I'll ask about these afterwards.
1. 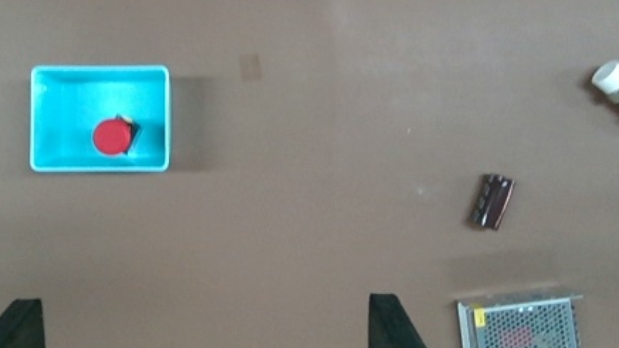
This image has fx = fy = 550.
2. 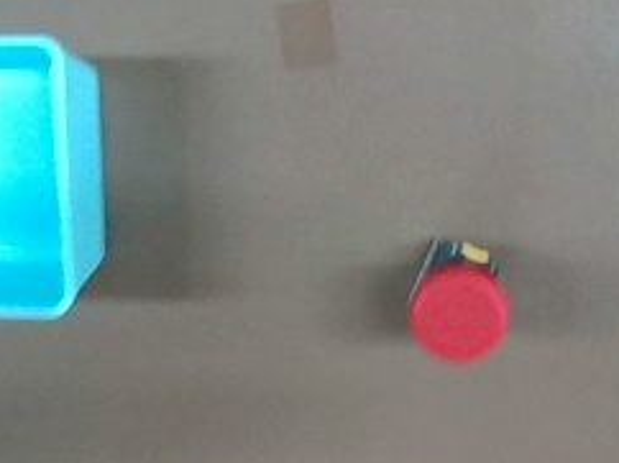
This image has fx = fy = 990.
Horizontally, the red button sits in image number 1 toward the left.
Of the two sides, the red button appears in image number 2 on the right.
